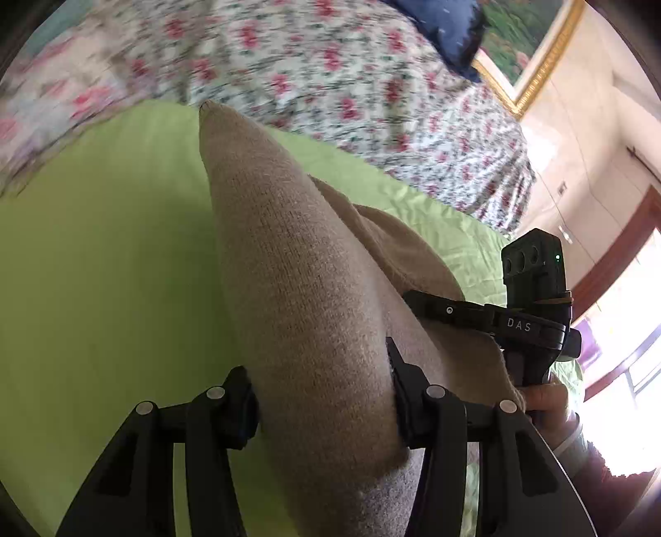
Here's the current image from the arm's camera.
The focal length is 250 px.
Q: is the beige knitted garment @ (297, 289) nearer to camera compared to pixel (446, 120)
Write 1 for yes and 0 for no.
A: 1
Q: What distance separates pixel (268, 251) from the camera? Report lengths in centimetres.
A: It's roughly 9.3 centimeters from the lens.
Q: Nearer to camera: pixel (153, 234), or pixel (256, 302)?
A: That's pixel (256, 302).
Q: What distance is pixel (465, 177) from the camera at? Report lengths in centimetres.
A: Roughly 63.6 centimeters.
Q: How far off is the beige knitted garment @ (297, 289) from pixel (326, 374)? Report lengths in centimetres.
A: About 3.0 centimeters, straight-line.
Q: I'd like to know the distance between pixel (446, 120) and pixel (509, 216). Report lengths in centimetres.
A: It's about 54.1 centimeters.
